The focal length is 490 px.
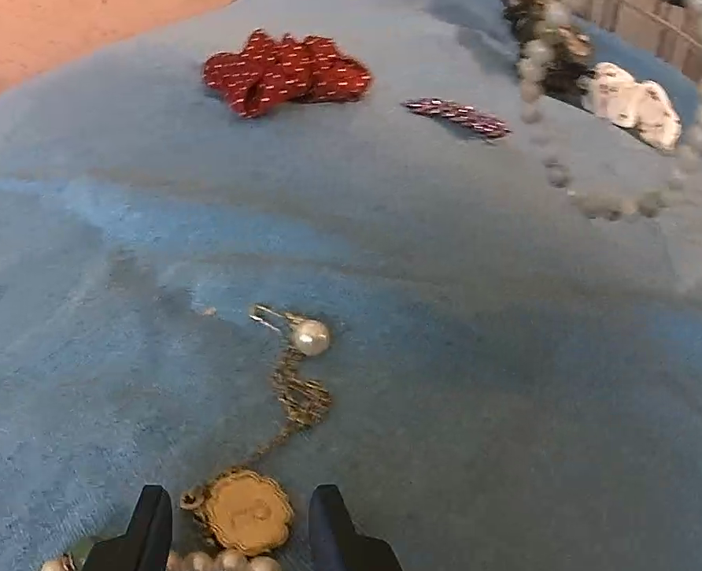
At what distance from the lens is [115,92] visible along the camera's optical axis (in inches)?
12.04

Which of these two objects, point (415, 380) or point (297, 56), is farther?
point (297, 56)

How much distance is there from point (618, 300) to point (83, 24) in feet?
1.699

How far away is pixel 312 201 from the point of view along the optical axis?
21.5 centimetres

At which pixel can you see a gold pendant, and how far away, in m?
(247, 511), 0.113 m

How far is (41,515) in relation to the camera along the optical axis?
10.8 centimetres

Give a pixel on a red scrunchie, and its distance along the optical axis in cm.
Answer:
(286, 72), 25.5 cm

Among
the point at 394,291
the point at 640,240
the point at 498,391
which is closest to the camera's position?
the point at 498,391

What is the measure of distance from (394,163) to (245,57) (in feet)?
0.383

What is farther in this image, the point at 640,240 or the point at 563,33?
the point at 563,33

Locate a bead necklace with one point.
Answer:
[629,108]

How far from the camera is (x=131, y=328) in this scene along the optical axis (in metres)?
0.159

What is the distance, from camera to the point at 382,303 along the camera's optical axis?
0.173 meters

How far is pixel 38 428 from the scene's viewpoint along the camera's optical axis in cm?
12.8

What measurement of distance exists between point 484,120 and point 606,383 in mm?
173

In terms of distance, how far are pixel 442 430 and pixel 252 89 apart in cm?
21.0

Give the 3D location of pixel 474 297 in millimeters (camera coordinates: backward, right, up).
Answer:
(-180, 47, -3)

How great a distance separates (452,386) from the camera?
153mm

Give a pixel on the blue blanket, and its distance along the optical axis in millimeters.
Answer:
(519,360), 161 millimeters

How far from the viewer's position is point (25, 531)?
10.4 cm

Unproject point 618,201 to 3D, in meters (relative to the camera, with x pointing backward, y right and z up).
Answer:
(-0.244, 0.155, 0.053)
